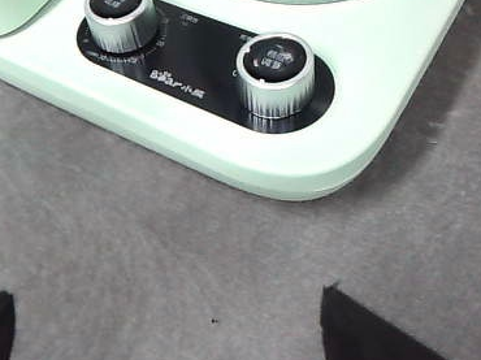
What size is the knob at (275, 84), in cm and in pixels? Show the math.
Physical size ≈ 3.7 cm
Edges: (275, 34), (275, 118)
Size in pixels = 118 - 34 = 84 px
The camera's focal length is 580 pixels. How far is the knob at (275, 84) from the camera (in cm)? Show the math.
Depth = focal length × physical size / size in pixels = 580 × 3.7 / 84 = 25.5 cm
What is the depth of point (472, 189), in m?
0.284
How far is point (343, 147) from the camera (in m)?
0.245
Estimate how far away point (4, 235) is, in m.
0.312
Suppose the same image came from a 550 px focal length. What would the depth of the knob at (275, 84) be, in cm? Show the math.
Depth = focal length × physical size / size in pixels = 550 × 3.7 / 84 = 24.2 cm
